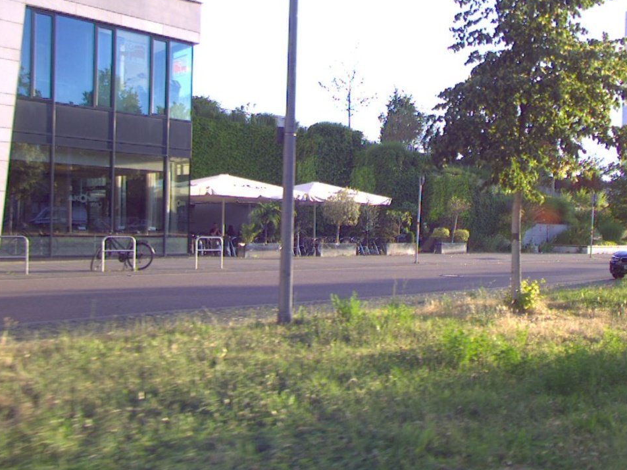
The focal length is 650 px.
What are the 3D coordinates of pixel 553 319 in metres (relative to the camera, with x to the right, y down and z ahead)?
(3.45, 1.17, 9.51)

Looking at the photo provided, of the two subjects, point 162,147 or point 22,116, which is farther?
point 162,147

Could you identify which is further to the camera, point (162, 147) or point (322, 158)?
point (322, 158)

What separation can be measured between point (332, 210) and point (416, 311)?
1754cm

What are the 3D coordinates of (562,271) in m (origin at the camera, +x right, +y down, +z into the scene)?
(8.27, 1.17, 22.05)

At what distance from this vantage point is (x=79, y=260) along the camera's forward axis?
18525 mm

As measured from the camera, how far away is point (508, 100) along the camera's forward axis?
30.6 ft

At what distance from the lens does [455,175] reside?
37.6 m

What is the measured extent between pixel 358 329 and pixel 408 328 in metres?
0.78

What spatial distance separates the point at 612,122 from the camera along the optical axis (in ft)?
33.9

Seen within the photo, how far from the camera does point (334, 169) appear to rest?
38509mm

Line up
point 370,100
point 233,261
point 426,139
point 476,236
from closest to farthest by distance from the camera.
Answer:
1. point 426,139
2. point 233,261
3. point 476,236
4. point 370,100

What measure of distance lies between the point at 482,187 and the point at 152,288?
264 inches

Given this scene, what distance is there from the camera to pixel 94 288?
1277cm

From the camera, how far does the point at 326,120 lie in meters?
42.6

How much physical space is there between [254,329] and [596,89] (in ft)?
17.1

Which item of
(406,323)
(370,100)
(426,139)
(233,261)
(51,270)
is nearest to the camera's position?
(406,323)

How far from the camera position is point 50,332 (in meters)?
8.00

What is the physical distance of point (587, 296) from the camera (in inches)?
474

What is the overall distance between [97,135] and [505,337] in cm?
1511

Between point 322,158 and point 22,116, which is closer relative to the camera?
point 22,116

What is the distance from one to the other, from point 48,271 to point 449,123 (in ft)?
33.7

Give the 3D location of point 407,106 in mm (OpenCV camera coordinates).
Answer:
(7425, -9806, 52003)
